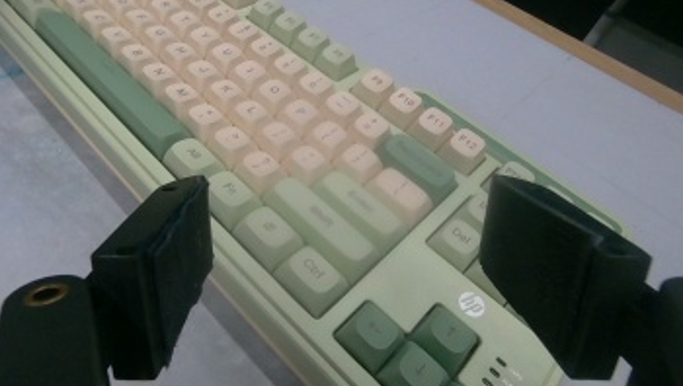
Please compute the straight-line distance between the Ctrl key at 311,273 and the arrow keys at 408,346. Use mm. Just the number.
41
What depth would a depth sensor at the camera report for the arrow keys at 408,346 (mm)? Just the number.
143
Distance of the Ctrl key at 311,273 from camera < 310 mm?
Yes
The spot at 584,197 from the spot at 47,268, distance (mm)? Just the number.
235
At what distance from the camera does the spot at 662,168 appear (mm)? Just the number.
308
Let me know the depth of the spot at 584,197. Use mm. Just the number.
208
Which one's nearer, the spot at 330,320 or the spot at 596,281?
spot at 596,281
